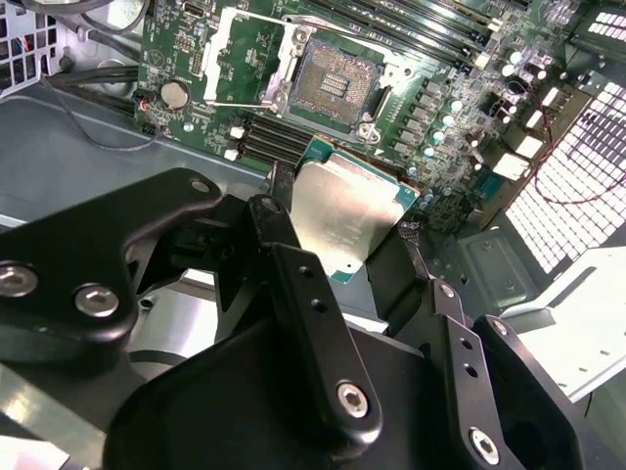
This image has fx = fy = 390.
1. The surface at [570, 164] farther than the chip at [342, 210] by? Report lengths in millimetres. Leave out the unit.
119
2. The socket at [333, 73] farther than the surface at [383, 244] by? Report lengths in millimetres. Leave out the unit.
138
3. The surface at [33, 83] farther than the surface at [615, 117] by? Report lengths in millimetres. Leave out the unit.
37
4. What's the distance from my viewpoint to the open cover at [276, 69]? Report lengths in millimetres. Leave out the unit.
288
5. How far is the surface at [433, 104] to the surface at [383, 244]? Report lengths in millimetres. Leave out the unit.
195
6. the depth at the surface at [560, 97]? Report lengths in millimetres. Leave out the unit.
279
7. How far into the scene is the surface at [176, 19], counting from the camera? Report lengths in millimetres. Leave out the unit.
272
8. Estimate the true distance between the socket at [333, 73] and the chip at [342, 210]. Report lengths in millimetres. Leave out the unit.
182
